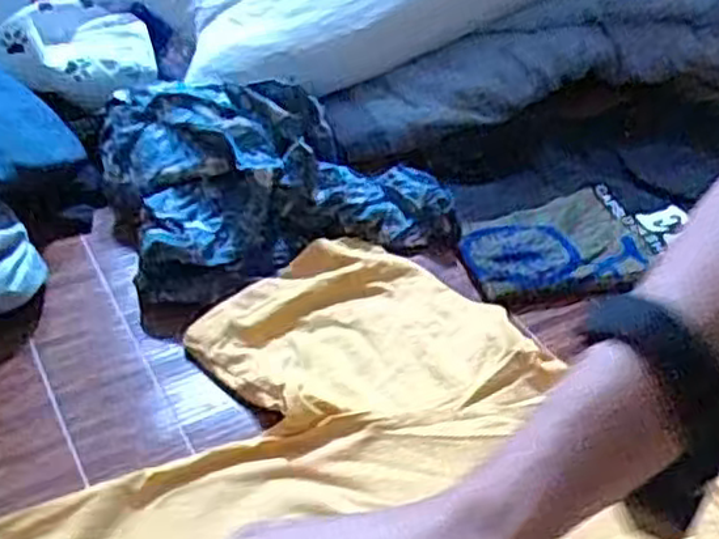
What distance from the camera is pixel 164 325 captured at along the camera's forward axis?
626 millimetres

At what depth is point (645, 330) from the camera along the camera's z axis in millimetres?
331

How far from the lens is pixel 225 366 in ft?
1.911

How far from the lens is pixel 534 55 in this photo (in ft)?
2.588

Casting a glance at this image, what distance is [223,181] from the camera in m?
0.662

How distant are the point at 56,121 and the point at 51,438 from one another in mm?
307

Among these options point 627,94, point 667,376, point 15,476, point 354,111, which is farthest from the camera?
point 627,94

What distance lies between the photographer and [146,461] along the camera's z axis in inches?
21.28

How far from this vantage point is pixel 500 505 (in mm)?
303

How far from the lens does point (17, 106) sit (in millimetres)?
721

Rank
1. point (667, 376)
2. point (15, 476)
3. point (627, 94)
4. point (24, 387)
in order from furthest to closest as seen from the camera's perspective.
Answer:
point (627, 94), point (24, 387), point (15, 476), point (667, 376)

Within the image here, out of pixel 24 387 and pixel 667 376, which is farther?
pixel 24 387

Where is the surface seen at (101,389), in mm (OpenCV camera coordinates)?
(-167, 78, 580)

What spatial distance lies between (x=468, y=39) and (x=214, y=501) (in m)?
0.458

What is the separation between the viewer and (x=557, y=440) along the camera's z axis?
0.313 metres

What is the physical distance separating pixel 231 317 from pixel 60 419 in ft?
0.413

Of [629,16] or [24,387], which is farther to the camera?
[629,16]

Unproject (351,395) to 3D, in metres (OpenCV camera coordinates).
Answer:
(-0.005, 0.080, 0.561)

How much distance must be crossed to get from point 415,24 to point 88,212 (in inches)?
12.32

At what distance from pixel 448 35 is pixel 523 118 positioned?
10.3 centimetres

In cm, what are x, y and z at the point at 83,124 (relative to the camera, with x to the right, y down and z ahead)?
(-23.3, -12.2, 75.9)

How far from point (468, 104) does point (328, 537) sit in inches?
21.16

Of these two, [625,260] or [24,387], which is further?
[625,260]
